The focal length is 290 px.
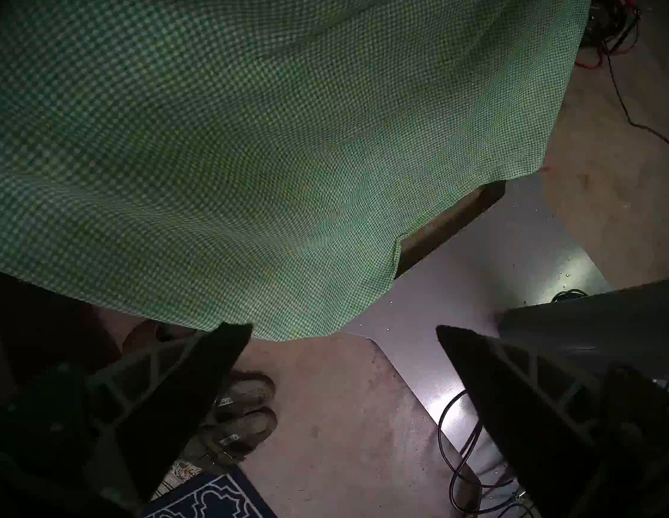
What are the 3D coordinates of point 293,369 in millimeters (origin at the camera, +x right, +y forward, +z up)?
(-98, 692, -267)

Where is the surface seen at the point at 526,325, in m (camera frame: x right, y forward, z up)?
(0.363, 0.510, -0.127)

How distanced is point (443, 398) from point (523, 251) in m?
0.381

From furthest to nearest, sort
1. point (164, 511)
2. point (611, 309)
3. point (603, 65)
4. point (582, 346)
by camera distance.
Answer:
point (603, 65), point (164, 511), point (582, 346), point (611, 309)

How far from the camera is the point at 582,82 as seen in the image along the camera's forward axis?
0.853 metres

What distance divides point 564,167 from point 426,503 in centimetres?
100.8

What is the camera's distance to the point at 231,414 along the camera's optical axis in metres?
0.639

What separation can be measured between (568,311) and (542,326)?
0.065 meters

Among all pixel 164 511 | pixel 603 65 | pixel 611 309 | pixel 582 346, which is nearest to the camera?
pixel 611 309

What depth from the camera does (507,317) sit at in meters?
0.593

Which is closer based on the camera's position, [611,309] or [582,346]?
[611,309]

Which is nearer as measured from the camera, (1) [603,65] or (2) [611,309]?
(2) [611,309]

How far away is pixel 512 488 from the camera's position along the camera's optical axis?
0.501 m

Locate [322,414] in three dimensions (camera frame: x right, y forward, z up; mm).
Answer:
(-29, 665, -367)

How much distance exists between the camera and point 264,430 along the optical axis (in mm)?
640

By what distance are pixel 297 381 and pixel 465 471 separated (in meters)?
0.419

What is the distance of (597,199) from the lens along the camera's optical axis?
2.477 feet

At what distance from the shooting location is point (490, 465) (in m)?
0.530

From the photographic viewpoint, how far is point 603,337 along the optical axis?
325mm

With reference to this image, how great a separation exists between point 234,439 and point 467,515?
1.840 ft

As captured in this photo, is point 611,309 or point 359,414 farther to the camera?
point 359,414

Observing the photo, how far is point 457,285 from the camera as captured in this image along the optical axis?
62.8 centimetres

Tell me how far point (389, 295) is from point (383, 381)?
0.216 m
